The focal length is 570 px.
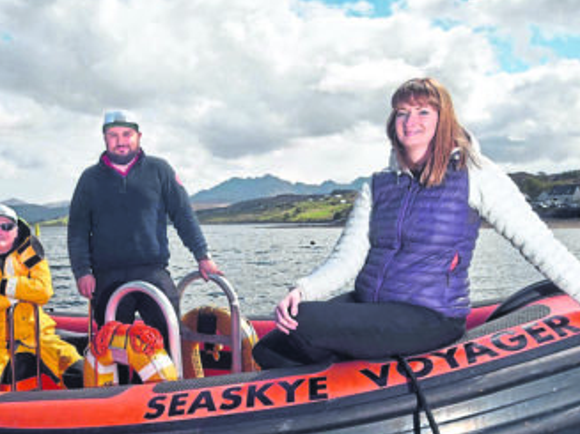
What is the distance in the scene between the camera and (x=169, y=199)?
4.40 metres

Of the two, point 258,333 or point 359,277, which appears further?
point 258,333

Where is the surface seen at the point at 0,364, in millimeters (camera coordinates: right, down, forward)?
(-2140, 1087, 3945)

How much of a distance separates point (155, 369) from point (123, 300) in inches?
33.6

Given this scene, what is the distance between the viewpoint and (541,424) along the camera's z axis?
2.77 m

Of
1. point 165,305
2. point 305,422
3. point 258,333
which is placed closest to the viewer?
point 305,422

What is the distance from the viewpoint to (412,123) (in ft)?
8.97

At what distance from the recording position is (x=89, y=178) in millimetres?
4241

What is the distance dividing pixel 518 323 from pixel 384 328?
91 centimetres

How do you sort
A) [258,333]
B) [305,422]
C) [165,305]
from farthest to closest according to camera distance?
[258,333] → [165,305] → [305,422]

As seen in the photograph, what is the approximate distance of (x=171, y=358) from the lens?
3.63 m

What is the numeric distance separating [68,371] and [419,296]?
2926 millimetres

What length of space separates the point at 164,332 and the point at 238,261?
25.8m

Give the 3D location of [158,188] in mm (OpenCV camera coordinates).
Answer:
(-1018, -217, 4311)

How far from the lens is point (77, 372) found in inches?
168

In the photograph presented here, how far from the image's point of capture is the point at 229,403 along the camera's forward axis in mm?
2841

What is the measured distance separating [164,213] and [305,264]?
74.4 ft

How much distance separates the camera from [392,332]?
2.72m

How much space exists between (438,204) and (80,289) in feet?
8.94

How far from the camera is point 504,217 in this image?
2747 mm

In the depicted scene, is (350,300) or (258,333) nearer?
(350,300)

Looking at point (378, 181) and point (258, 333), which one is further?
point (258, 333)

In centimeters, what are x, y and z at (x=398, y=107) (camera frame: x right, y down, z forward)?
(50, -51, 275)
